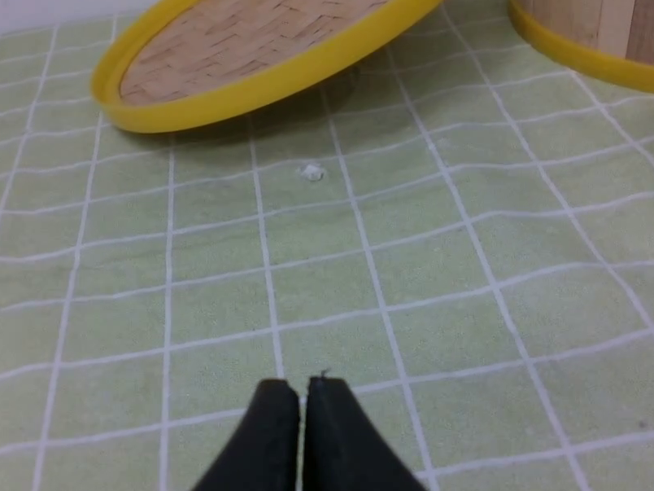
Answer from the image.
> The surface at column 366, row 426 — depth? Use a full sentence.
Along the camera's viewing axis, the surface at column 366, row 426 is 9.7 centimetres out.
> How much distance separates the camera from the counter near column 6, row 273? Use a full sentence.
The camera sees the counter near column 6, row 273 at a depth of 36.3 centimetres.
